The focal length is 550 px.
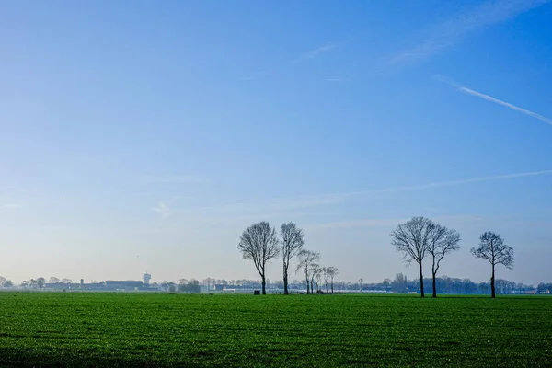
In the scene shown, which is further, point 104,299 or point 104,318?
point 104,299

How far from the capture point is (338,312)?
1886 inches

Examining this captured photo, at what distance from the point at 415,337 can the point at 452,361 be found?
7.60 m

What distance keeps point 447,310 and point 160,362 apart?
39883 millimetres

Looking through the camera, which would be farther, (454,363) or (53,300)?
(53,300)

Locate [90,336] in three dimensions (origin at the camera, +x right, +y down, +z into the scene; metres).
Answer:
(-9.29, 7.63, 27.80)

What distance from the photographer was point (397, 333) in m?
31.0

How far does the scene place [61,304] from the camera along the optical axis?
190 feet

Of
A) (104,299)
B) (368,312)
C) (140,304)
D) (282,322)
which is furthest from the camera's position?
(104,299)

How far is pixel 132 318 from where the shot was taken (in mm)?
38781

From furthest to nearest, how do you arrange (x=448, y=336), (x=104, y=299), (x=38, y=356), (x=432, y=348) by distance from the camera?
(x=104, y=299)
(x=448, y=336)
(x=432, y=348)
(x=38, y=356)

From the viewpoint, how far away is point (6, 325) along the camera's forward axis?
107ft

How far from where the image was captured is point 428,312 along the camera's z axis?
5012 cm

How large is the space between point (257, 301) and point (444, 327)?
43.0 meters

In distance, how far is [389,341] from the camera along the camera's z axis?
89.3 ft

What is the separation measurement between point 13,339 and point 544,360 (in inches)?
908

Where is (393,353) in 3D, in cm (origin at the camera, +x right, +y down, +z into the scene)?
(495, 717, 2344)

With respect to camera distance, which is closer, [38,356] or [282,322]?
[38,356]

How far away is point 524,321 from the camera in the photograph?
40.6 m

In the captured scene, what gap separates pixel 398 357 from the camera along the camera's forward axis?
22531mm

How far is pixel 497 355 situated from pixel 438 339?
5212mm

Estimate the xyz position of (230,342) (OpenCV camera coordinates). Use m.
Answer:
(-2.15, 7.48, 26.16)

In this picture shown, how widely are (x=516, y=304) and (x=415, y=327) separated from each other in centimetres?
4130
